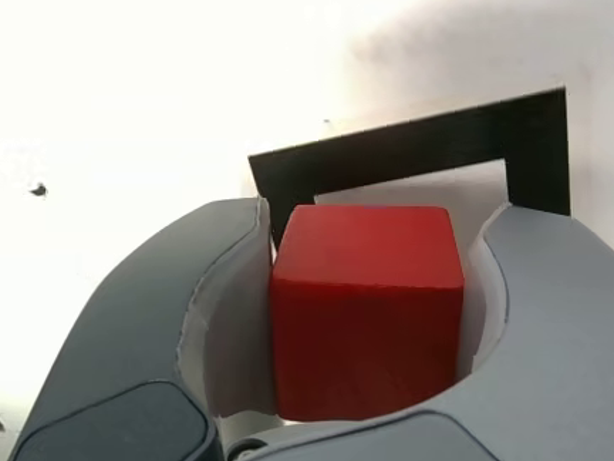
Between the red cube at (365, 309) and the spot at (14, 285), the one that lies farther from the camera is the spot at (14, 285).
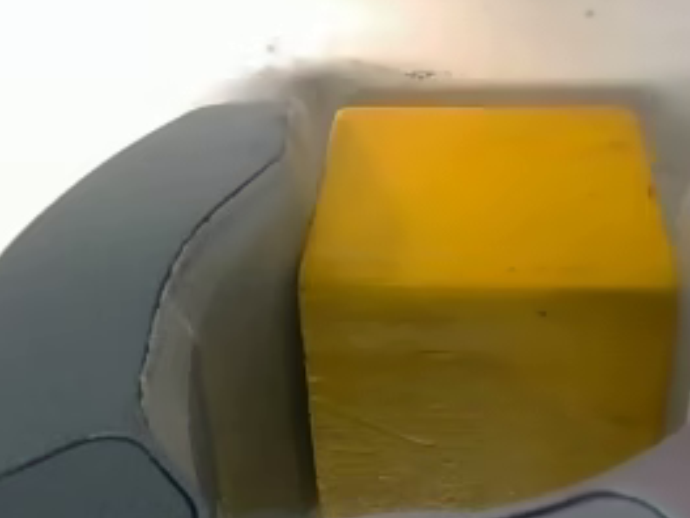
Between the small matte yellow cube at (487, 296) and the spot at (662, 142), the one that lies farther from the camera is the spot at (662, 142).
